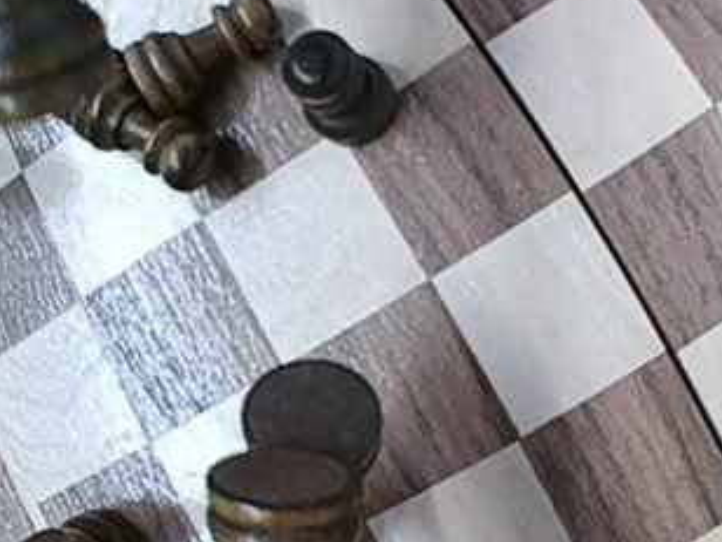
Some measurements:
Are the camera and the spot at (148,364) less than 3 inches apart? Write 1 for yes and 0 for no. 0
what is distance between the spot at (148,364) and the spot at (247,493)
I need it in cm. 7.2
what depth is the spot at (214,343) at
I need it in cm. 14.0
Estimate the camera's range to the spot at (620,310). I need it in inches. 5.0
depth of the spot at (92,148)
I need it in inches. 5.8
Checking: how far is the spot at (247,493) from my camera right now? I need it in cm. 7.7
